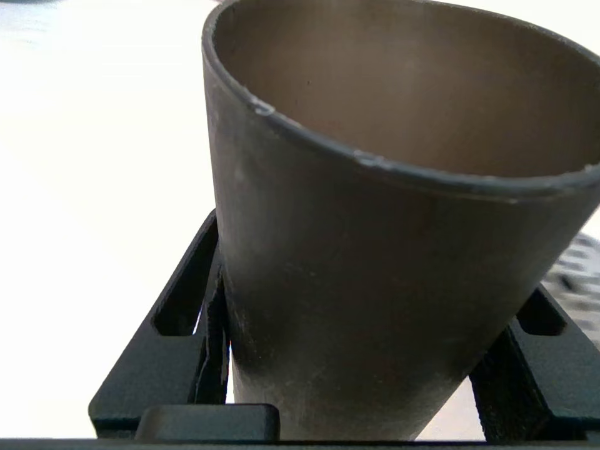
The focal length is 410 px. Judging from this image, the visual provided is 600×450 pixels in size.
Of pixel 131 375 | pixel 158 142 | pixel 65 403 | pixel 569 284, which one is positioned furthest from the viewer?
pixel 158 142

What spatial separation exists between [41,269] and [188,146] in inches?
6.95

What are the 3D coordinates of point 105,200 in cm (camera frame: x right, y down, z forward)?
(-15.1, -1.9, 31.5)

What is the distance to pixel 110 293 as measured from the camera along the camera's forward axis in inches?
10.05

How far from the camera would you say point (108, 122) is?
395 millimetres

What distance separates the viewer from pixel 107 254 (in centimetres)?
27.7

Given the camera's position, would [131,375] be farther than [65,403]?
No

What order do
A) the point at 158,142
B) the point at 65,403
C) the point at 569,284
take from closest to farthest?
the point at 65,403 < the point at 569,284 < the point at 158,142

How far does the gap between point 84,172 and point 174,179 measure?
0.071 meters

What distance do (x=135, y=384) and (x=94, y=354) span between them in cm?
17.6

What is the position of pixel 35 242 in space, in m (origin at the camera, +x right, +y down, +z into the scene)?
(-0.178, 0.012, 0.273)

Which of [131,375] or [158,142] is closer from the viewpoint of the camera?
[131,375]

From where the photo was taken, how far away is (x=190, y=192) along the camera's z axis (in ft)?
1.118

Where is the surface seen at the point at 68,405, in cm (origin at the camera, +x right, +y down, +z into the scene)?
(-11.6, 9.1, 20.1)

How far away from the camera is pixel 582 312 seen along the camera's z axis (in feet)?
0.893

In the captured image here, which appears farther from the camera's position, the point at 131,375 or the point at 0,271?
the point at 0,271

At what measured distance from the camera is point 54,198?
0.307 m

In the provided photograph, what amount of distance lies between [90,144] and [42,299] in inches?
6.84

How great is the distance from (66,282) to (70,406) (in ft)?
0.272

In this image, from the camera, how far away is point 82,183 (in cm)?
32.6

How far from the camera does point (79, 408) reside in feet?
0.663

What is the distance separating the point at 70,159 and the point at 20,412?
0.218 metres

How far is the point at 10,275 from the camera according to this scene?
250 mm
